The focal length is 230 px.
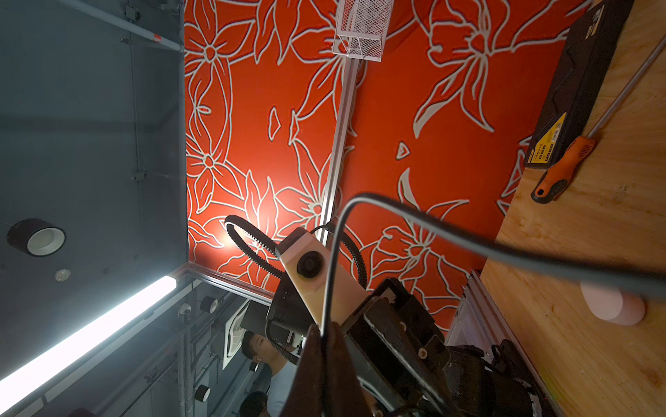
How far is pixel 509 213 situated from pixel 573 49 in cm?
29.4

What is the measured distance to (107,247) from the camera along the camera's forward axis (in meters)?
2.38

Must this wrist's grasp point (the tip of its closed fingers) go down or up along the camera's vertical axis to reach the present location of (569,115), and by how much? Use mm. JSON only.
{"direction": "up", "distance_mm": 184}

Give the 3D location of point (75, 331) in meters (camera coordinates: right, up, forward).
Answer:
(-0.598, -0.286, 0.555)

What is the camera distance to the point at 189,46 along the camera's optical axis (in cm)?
67.7

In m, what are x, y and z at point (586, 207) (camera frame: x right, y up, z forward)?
(0.378, -0.006, 0.337)

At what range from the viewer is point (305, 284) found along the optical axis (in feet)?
0.54

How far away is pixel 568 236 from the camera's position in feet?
1.17

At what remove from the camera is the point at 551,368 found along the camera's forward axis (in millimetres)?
333

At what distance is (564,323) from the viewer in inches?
12.98

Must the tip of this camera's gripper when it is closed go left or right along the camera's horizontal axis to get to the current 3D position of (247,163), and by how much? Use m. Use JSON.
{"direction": "left", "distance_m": 0.245}

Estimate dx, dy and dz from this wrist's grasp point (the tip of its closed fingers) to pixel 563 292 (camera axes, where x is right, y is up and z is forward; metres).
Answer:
(0.349, -0.072, 0.247)

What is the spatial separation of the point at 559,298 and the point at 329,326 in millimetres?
437

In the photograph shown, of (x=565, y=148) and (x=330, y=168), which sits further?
(x=330, y=168)

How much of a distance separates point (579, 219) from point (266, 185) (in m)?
0.68

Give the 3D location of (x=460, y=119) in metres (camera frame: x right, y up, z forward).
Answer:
(0.323, 0.187, 0.556)

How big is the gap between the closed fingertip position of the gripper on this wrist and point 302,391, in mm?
33

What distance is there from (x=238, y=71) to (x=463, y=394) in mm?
808

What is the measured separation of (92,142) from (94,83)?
47.8 cm

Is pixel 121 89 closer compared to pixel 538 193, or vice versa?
pixel 538 193

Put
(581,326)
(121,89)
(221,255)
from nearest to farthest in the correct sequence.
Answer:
1. (581,326)
2. (221,255)
3. (121,89)

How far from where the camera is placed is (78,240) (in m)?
2.12

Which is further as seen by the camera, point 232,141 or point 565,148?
point 232,141

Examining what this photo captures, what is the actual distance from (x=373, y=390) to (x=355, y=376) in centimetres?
10.3

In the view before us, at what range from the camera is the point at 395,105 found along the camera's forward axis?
1.911 ft

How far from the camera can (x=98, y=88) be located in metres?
2.06

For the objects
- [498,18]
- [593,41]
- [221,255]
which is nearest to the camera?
[593,41]
